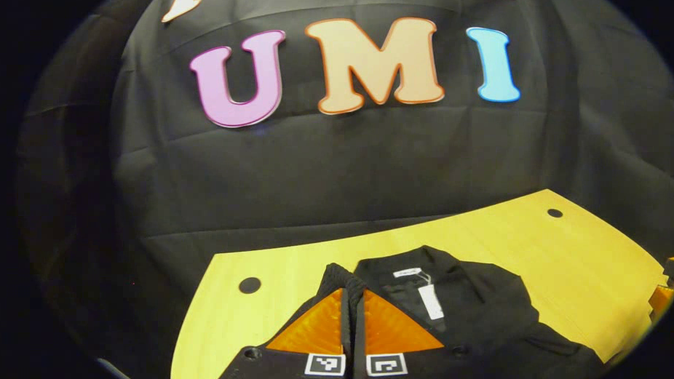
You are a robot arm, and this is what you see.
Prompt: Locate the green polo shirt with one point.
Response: can't see any green polo shirt

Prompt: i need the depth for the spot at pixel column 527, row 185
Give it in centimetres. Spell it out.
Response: sixty centimetres

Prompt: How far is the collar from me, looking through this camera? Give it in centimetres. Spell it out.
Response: thirty-four centimetres

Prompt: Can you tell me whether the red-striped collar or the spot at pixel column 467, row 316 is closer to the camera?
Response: not in this picture

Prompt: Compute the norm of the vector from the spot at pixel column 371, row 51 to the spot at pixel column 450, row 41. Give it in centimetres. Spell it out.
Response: twenty-three centimetres

